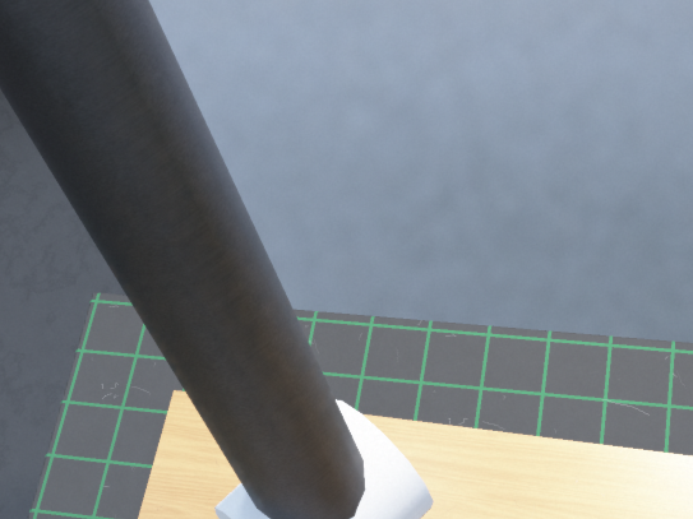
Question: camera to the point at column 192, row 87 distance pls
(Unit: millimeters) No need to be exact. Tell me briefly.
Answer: Approximately 1156mm.

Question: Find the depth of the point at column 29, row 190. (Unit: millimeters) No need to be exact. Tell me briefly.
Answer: I'd say 2035mm.

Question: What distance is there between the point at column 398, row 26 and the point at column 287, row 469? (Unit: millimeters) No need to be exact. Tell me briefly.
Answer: approx 491mm

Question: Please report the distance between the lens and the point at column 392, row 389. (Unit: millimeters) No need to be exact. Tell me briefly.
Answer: I'd say 909mm.

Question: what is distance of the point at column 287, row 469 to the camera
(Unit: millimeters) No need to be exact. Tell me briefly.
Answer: 637mm or so.

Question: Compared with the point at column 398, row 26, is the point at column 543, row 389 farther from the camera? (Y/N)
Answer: N

